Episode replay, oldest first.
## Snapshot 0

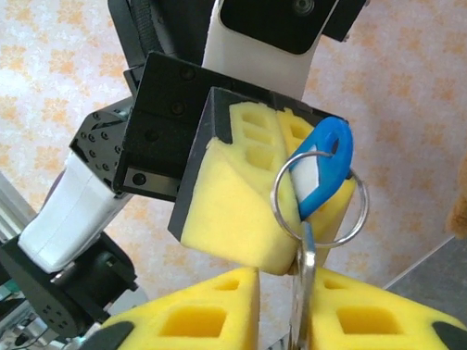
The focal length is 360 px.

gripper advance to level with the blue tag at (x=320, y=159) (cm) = 1.5
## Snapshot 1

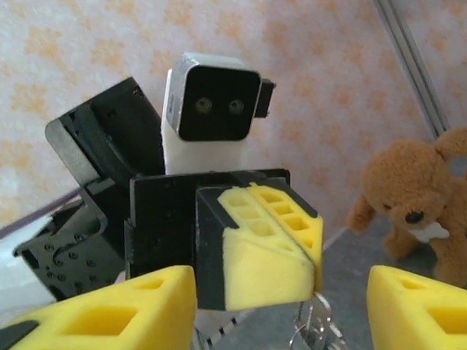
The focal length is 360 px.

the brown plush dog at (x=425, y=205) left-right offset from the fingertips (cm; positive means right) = 18.0
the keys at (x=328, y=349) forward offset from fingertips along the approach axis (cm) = 2.2
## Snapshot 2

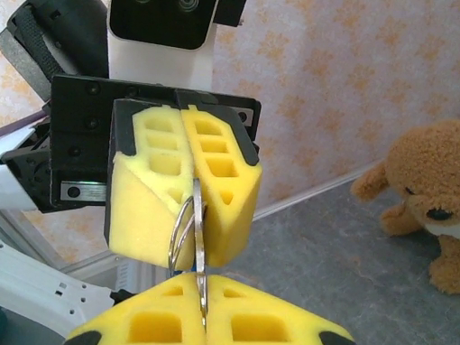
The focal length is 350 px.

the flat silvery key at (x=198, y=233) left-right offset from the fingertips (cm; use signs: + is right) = -0.3
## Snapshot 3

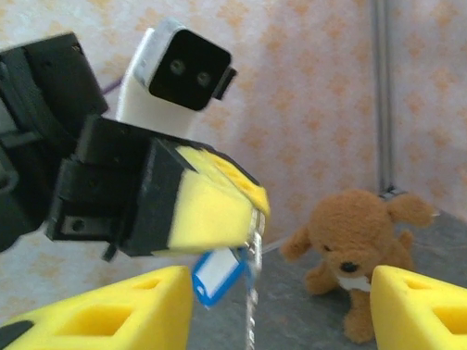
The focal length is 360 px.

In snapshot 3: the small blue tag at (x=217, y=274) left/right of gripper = left
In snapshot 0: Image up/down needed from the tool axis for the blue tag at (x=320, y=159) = up
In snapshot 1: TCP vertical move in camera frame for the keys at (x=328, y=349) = down
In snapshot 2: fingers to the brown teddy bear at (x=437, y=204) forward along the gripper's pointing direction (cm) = 24.6
